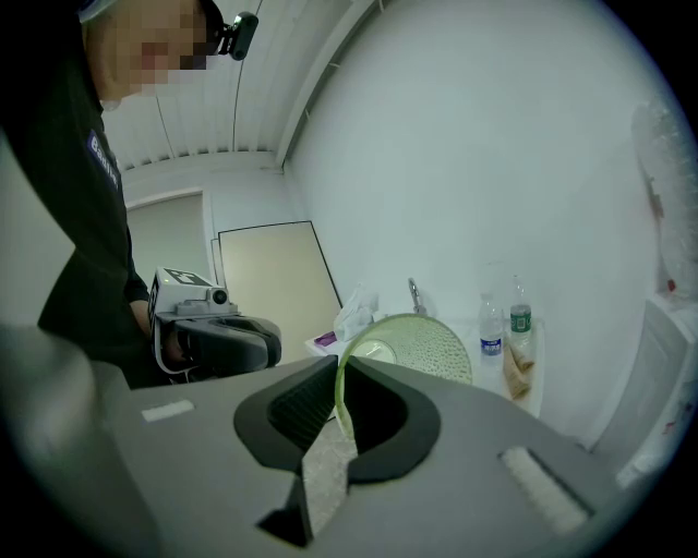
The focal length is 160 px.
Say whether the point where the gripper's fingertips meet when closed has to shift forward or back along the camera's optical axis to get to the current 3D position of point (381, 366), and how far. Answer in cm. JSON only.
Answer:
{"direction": "back", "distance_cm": 1.9}

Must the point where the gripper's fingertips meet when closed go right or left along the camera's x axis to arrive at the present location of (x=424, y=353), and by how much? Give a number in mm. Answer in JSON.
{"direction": "right", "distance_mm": 71}

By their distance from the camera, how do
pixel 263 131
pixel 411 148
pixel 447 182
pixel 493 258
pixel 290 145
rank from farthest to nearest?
1. pixel 290 145
2. pixel 263 131
3. pixel 411 148
4. pixel 447 182
5. pixel 493 258

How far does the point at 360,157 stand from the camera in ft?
2.945

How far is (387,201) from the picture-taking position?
82.9cm

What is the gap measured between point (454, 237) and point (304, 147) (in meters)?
1.666

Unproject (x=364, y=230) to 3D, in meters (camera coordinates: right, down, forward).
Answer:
(0.118, -0.289, 1.024)

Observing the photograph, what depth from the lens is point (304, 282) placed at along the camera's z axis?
1388mm

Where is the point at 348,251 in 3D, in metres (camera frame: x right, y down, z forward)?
(0.017, -0.183, 1.210)

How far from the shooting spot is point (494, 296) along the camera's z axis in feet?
1.645

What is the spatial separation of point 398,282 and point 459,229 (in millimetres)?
427

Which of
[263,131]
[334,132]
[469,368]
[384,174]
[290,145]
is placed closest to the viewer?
[469,368]

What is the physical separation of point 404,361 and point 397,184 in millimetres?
855

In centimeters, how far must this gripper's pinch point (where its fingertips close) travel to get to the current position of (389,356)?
4.9

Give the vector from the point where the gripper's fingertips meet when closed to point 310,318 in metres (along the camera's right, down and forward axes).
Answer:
(-0.288, 0.301, 1.208)

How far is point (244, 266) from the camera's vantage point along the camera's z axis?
3.940 feet

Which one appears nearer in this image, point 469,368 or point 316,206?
point 469,368

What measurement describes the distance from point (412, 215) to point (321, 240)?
0.960 meters

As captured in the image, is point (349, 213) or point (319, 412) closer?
point (319, 412)

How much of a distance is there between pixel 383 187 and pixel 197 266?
5.964 ft

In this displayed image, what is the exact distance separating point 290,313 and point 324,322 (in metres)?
0.292

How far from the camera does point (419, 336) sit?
0.397ft

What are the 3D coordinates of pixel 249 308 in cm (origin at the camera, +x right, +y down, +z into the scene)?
(-72.9, 25.0, 112.6)

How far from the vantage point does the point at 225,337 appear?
0.304ft

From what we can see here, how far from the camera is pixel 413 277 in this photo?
0.807 m

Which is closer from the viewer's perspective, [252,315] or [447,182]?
[447,182]

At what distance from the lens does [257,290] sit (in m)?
1.195
